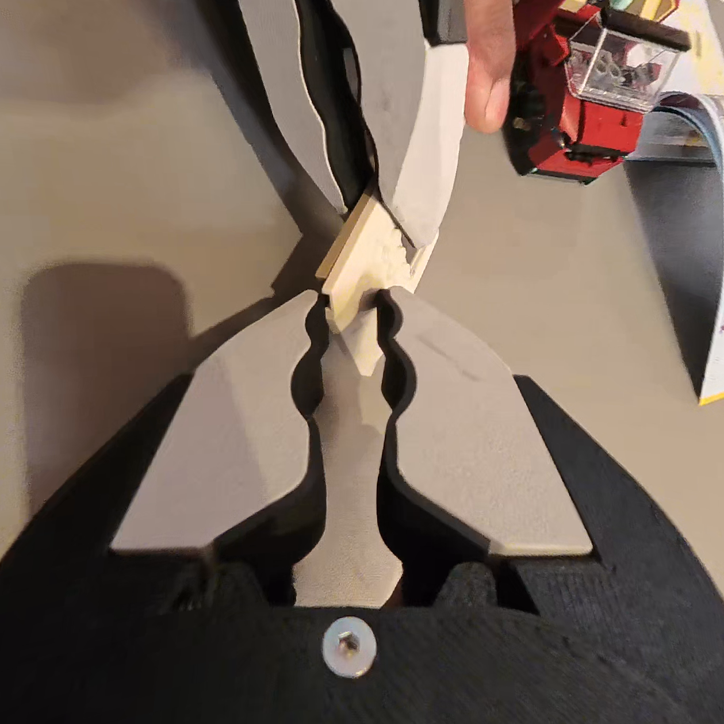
> Measured from the camera, is point (132, 676) farther than point (611, 489)?
no
> Tell me the distance from the viewpoint to point (206, 677). Roughly is fine. Spell it out.
five centimetres
> I want to know how far point (693, 504) is from the camera. Roughly is fine. Spell it out.
twenty-three centimetres
> Check whether the distance from the camera to point (323, 276) exceeds 5 centimetres.
yes
> point (260, 627) further from lens than point (204, 347)
no
